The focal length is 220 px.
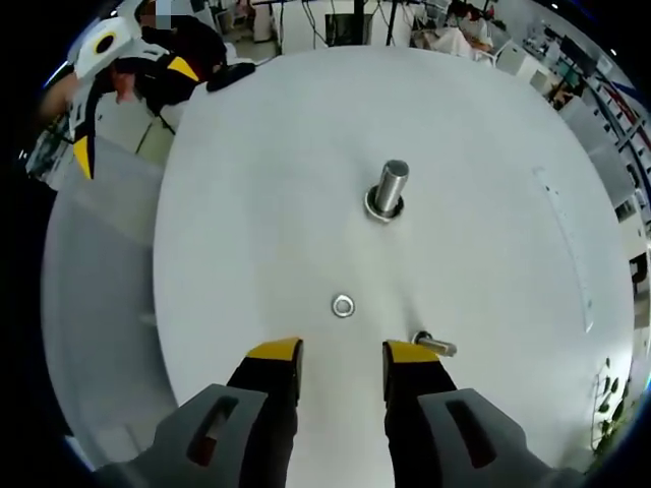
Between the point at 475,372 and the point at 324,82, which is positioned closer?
the point at 475,372

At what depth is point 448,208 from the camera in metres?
0.200

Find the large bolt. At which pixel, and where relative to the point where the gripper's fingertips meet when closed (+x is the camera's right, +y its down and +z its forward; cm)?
[388,190], offset (3.8, -10.6, 3.1)

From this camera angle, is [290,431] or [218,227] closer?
[290,431]

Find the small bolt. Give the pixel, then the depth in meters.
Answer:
(435, 345), 0.122 meters

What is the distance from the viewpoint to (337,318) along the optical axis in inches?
6.76

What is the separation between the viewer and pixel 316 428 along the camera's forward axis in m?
0.140

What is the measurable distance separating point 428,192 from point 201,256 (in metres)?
0.244

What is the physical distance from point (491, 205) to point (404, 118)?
161 millimetres

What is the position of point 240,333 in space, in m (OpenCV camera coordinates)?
(-0.082, 0.075, 0.168)

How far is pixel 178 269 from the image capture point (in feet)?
0.616

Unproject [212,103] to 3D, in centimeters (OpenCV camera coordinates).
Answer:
(-22.0, -26.5, 28.1)

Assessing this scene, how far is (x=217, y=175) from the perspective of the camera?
0.223m

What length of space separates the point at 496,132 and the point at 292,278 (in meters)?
0.386

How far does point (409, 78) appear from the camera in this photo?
28.6 centimetres

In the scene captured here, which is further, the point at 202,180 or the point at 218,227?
the point at 202,180

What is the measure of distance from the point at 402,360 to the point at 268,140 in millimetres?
263

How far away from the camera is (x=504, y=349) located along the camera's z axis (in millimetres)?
152

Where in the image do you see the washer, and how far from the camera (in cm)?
[343, 305], 17.5 cm

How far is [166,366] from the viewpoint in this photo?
15.4cm
